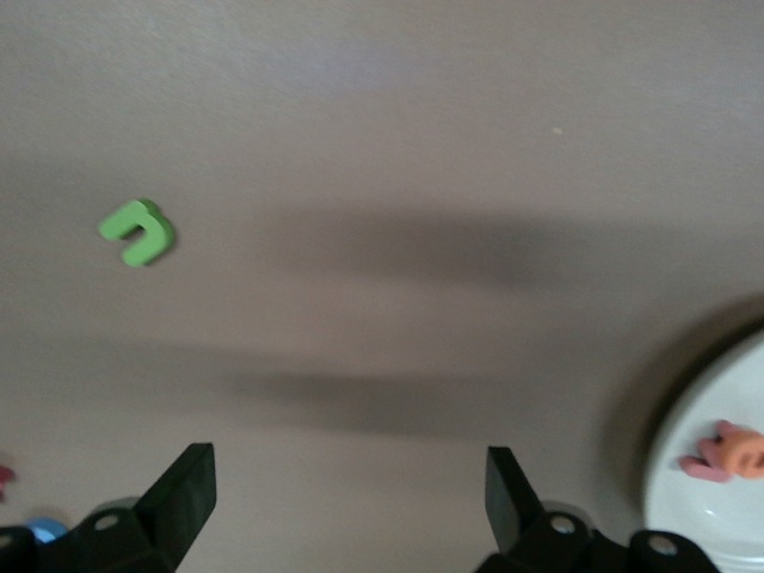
### How far am I from the beige plate located at (698,511), measured at the fingertips? (in cm) No need to be exact.
23 cm.

